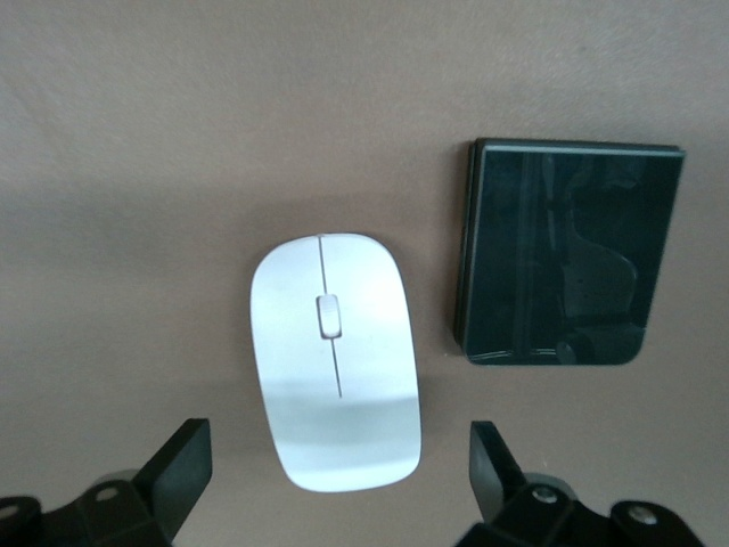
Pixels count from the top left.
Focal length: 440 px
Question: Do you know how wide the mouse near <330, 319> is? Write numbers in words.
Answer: six centimetres

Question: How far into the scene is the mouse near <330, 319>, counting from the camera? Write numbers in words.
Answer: fifteen centimetres

